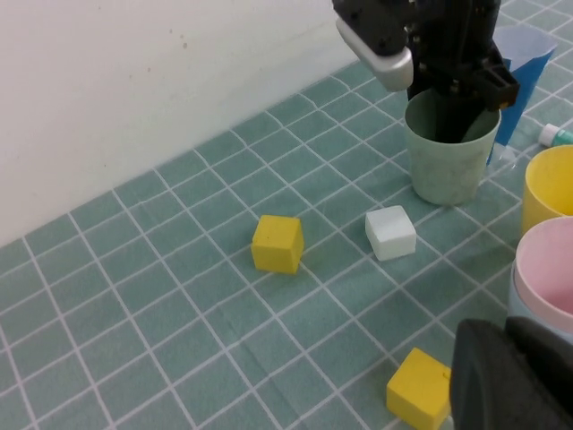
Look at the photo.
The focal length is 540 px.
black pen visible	no
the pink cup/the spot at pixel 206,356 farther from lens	the spot at pixel 206,356
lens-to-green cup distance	45.2 cm
